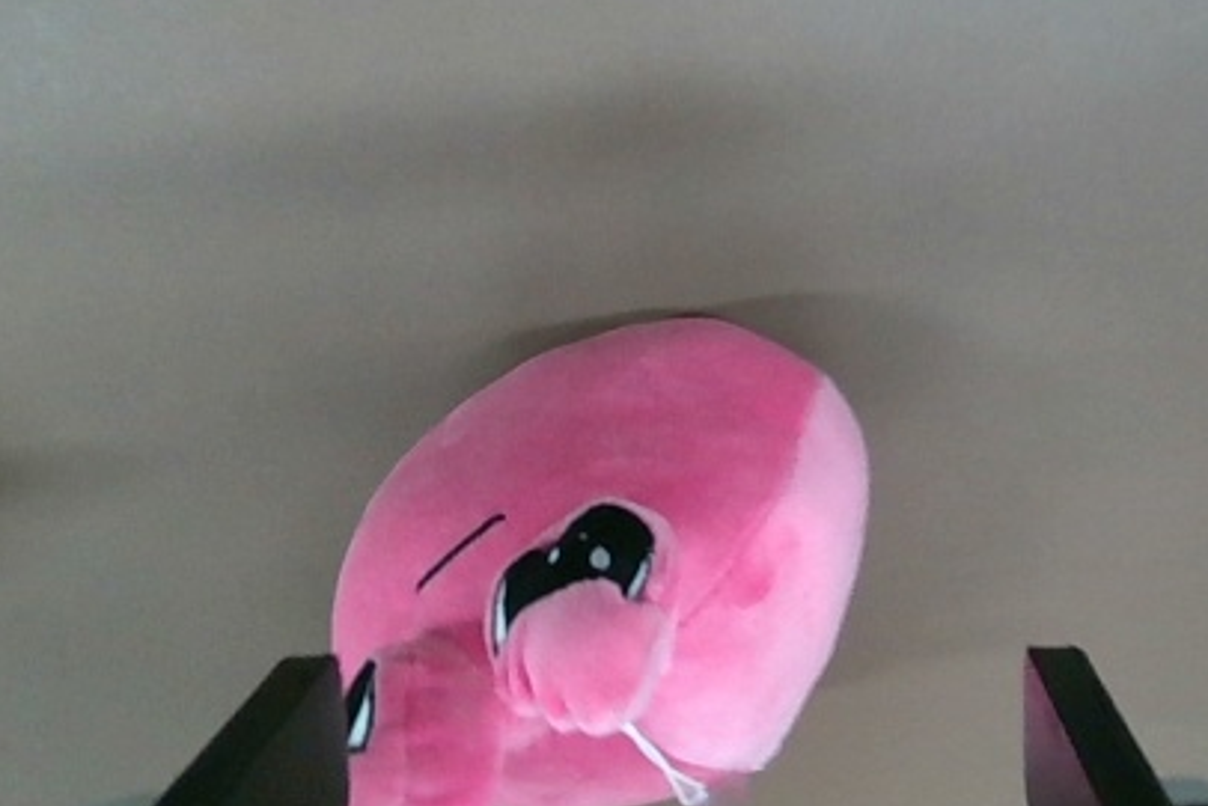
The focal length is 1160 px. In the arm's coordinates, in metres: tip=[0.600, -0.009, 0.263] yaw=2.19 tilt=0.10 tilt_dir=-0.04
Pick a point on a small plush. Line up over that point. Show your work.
Small plush: at (599, 575)
Spot straight below the gripper: (771, 270)
Offset right in the picture ≈ -0.032 m
Offset up in the picture ≈ -0.035 m
Picture right, in the arm's axes = (cos(yaw), sin(yaw)) = (cos(2.19), sin(2.19)) = (-0.580, 0.814)
Picture up, in the arm's axes = (-sin(yaw), cos(yaw)) = (-0.814, -0.580)
Move = offset right × picture right + offset up × picture up = -0.032 × (-0.580, 0.814) + (-0.035) × (-0.814, -0.580) = (0.047, -0.006) m
New position = tip + move = (0.600, -0.009) + (0.047, -0.006) = (0.647, -0.015) m
Distance to move = √(0.047² + (-0.006)²) = 0.047 m
Lined up before the move (within 0.02 m)? 0.047 ≥ 0.02, so no
